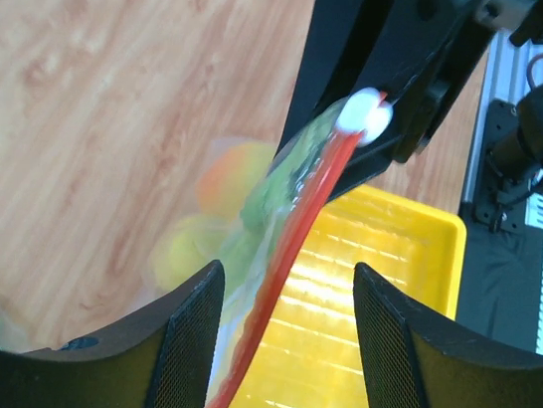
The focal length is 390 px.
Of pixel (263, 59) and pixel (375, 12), pixel (375, 12) is higher.
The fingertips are 0.28 metres off the table.
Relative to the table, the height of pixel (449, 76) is 0.30 metres.
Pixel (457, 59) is 0.31 metres above the table.
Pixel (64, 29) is 0.00 metres above the table.
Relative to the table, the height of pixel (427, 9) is 0.34 metres.
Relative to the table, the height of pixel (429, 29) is 0.34 metres.
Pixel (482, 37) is 0.32 metres above the table.
